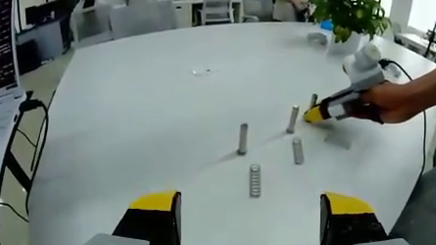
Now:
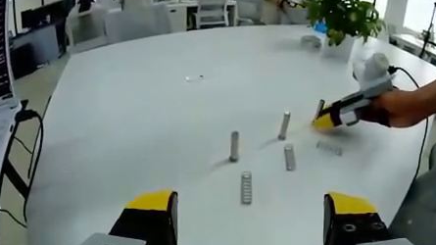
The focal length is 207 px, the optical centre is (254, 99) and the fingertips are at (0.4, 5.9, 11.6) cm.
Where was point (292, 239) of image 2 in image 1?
[299, 233]
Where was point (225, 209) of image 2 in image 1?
[232, 202]
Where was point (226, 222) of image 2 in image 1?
[233, 215]
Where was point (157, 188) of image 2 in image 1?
[161, 186]
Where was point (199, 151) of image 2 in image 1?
[204, 145]
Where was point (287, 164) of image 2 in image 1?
[295, 157]
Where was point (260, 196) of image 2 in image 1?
[267, 189]
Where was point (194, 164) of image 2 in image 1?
[199, 158]
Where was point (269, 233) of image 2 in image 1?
[277, 227]
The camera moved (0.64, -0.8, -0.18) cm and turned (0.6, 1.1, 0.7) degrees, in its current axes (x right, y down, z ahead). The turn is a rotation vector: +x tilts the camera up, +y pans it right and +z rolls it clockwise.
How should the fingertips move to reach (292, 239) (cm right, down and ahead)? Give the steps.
Match in image 1: (299, 233)
Lens distortion: too large to triangulate
Depth ≈ 21.9 cm
Right of the camera ≈ 4.9 cm
Down from the camera ≈ 17.9 cm
From the fingertips = (right, down, depth) - fingertips = (4.9, 17.9, 21.9) - (0.4, 5.9, 11.6) = (4.5, 12.0, 10.3) cm
Between the fingers? no
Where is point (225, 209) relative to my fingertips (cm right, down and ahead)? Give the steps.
Match in image 1: (232, 202)
Lens distortion: too large to triangulate
Depth ≈ 25.3 cm
Right of the camera ≈ -3.9 cm
Down from the camera ≈ 14.9 cm
From the fingertips = (right, down, depth) - fingertips = (-3.9, 14.9, 25.3) - (0.4, 5.9, 11.6) = (-4.3, 9.0, 13.7) cm
Between the fingers? no
